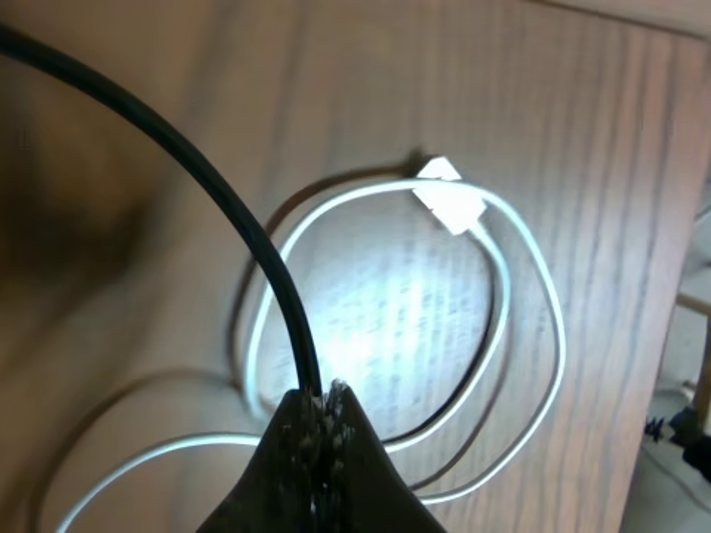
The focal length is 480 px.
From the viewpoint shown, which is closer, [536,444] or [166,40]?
[166,40]

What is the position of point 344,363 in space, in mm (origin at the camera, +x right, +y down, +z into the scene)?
(-4, 32, 160)

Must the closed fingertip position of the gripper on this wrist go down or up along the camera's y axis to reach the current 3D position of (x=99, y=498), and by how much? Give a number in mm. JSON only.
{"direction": "down", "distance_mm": 34}

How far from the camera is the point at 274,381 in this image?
0.15 meters

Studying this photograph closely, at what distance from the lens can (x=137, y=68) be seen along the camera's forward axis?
0.11 m

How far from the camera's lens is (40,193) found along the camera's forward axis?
0.364ft

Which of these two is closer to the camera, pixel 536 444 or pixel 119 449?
pixel 119 449

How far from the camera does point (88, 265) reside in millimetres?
119

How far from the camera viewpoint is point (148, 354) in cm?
13.1

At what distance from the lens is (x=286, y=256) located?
0.14m

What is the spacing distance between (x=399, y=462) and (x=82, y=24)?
0.556 ft

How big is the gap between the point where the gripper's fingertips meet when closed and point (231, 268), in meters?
0.06

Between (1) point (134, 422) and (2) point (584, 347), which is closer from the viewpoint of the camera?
(1) point (134, 422)

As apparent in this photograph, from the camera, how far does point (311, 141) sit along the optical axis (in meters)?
0.14

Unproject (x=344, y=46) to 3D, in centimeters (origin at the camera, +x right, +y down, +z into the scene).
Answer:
(-0.3, -6.2, 13.6)

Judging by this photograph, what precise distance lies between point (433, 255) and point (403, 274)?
0.041 feet

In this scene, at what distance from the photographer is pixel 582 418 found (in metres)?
0.22

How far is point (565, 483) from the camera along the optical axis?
0.23 meters

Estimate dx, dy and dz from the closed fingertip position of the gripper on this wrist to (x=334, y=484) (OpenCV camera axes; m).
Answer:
(0.007, -0.006, -0.033)

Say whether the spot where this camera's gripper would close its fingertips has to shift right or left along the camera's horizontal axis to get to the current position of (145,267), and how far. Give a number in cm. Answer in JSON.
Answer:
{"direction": "left", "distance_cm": 4.7}

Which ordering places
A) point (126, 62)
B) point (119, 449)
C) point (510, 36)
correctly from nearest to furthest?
point (126, 62) < point (119, 449) < point (510, 36)

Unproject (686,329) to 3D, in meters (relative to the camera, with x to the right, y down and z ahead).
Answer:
(0.820, 0.157, 1.273)

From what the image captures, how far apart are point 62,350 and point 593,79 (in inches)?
7.60

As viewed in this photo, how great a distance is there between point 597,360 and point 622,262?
4.3cm

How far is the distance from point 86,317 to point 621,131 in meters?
0.20

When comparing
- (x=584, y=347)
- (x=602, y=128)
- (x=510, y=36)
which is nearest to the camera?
(x=510, y=36)

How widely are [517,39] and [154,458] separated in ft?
0.57
